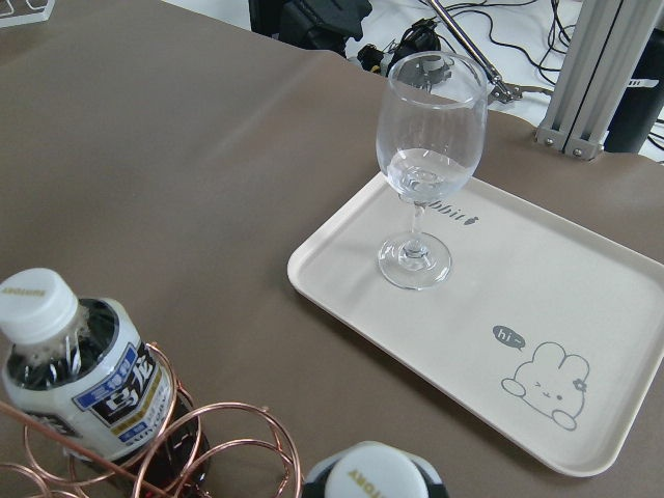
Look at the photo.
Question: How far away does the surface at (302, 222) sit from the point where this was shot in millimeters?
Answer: 505

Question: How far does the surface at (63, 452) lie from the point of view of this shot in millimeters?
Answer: 370

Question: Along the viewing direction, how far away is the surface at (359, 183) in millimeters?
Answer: 537

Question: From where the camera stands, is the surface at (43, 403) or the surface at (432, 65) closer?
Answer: surface at (43, 403)

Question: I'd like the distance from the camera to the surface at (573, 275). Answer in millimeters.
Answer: 441

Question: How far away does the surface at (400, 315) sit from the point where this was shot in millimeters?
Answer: 426

